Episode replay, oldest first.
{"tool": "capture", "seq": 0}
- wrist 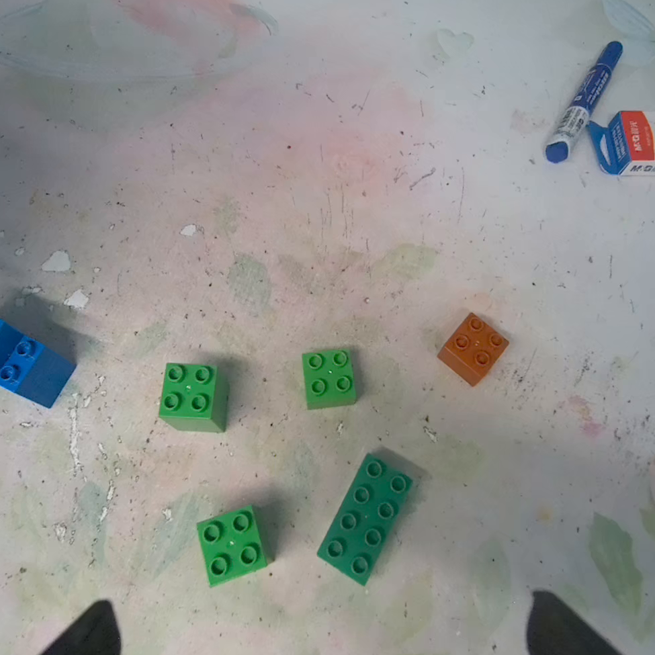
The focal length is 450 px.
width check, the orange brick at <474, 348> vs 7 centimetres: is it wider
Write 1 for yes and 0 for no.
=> 0
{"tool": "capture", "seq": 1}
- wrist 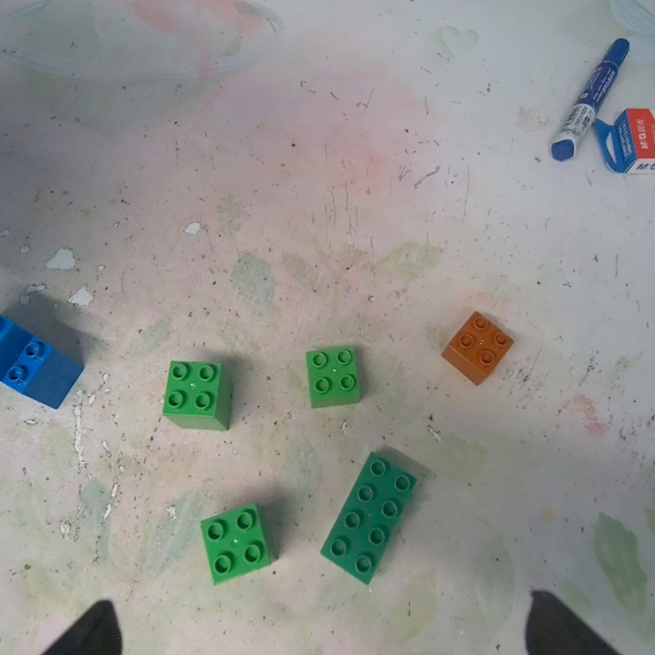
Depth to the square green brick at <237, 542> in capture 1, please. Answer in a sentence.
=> It's 24.3 centimetres away.
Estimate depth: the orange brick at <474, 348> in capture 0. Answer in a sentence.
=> I'd estimate 29.3 centimetres.
